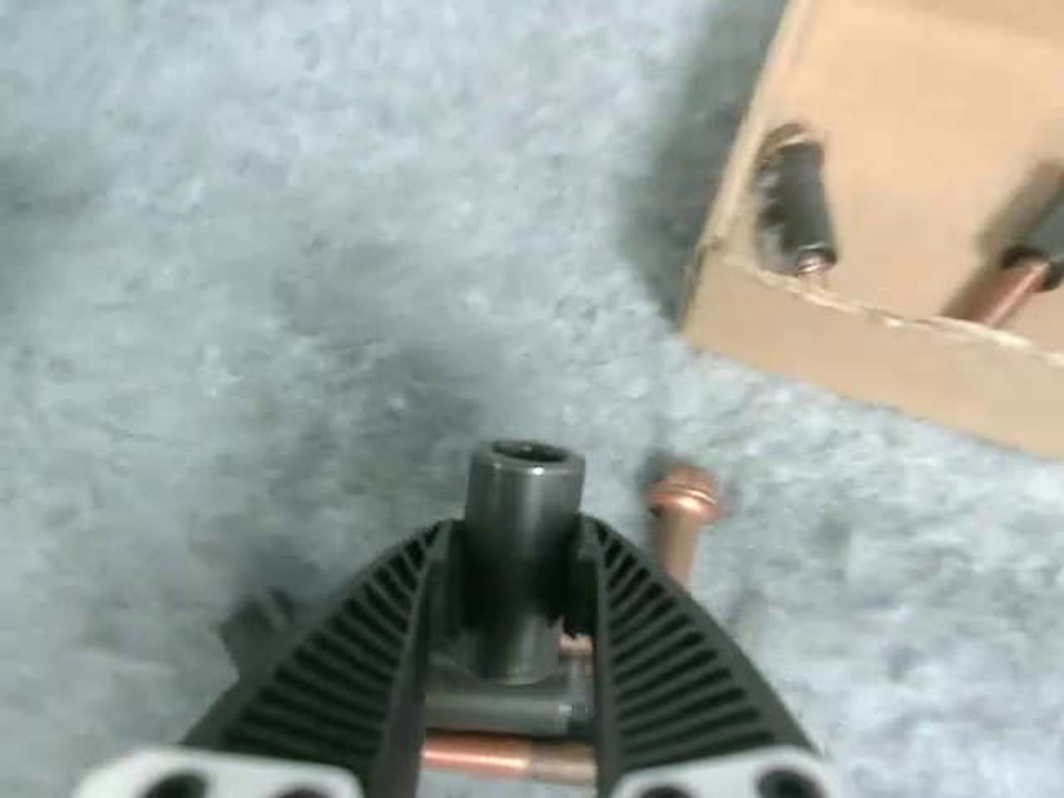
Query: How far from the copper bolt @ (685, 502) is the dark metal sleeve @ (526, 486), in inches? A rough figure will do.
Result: 4
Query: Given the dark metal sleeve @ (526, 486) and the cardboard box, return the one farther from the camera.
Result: cardboard box
